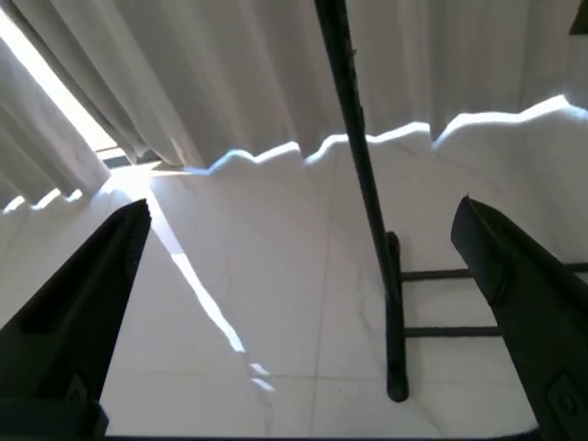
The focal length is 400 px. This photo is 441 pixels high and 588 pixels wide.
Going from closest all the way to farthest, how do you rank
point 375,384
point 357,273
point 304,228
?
point 375,384 → point 357,273 → point 304,228

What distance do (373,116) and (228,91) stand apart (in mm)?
468

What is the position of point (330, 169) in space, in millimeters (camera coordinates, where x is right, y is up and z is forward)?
(115, 164, 1297)

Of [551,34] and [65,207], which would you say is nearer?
[551,34]

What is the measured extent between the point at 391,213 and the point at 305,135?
0.412 m

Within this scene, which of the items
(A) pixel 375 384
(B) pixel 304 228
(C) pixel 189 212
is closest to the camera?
(A) pixel 375 384

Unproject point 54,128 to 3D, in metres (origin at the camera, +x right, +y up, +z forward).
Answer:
(-0.881, 0.341, 1.404)

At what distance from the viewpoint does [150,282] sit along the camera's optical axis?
3.830 ft

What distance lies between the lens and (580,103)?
3.758ft

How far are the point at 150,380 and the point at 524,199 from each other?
1021mm

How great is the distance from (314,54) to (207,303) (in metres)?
0.773

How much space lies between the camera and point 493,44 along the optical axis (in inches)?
43.32

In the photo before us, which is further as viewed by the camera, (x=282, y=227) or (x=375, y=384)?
(x=282, y=227)

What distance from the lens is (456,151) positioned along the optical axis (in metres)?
1.198

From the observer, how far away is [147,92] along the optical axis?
128.0 cm

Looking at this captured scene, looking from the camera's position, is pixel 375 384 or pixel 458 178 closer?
pixel 375 384

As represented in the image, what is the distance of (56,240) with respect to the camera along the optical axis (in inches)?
56.63

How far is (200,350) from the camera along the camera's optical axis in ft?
3.141

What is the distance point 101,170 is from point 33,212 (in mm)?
367

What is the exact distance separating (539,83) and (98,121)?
142.8cm

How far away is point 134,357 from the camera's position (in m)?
0.995

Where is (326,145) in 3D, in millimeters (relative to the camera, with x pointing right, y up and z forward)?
(108, 256, 1366)

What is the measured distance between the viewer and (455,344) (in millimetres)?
814
